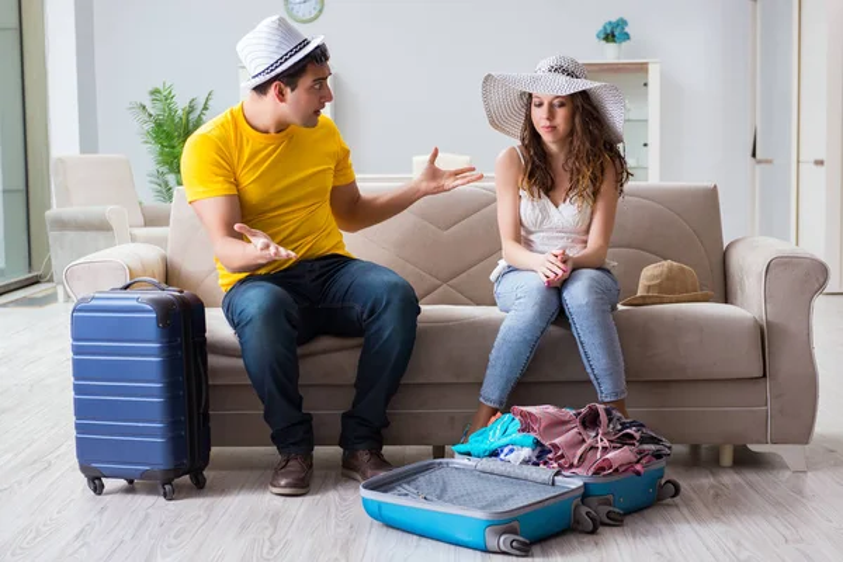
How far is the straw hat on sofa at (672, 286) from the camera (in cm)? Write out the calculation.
Opposite edges: (620, 302), (713, 296)
Physical size ≈ 25.5 cm
Apparent size = √((713 − 620)² + (302 − 296)²) = 93 px
Focal length ≈ 1140 px
Distance = focal length × physical size ÷ apparent size = 1140 × 25.5 ÷ 93 = 312.6 cm
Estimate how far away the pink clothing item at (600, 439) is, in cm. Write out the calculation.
Opposite edges: (511, 408), (671, 451)
Physical size ≈ 37.3 cm
Apparent size = √((671 − 511)² + (451 − 408)²) = 166 px
Distance = focal length × physical size ÷ apparent size = 1140 × 37.3 ÷ 166 = 256.2 cm
